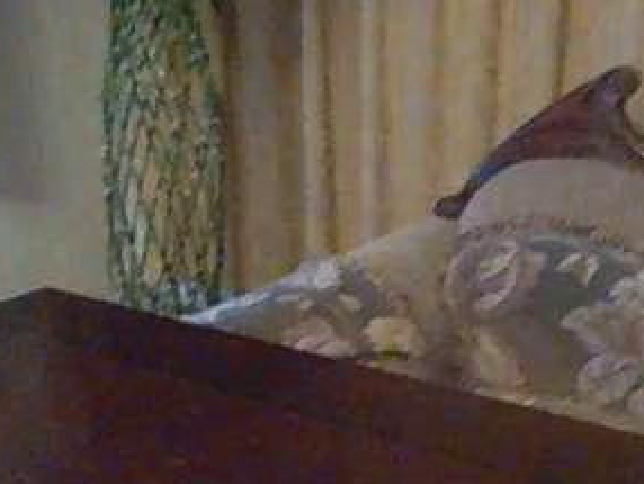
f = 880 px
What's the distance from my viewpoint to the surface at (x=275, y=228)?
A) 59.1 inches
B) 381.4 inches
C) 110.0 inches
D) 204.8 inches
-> C) 110.0 inches
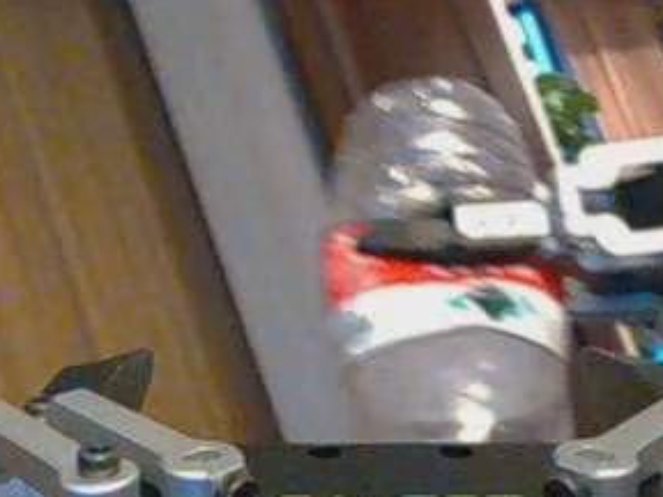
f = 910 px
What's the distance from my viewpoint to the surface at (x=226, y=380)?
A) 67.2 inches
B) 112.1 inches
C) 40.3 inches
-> B) 112.1 inches
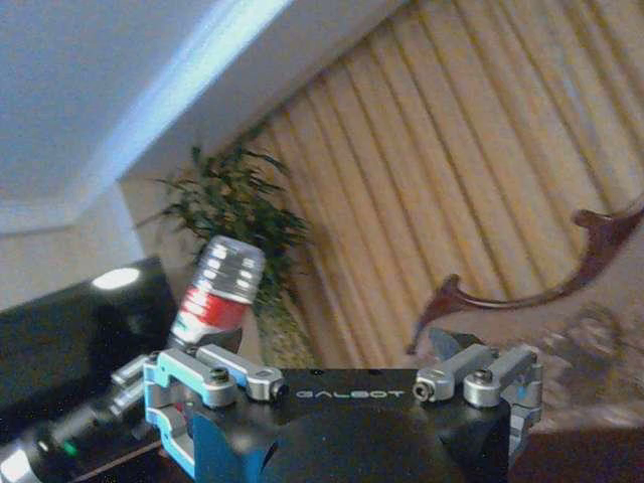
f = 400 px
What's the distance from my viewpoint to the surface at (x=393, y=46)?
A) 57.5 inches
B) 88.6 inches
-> B) 88.6 inches
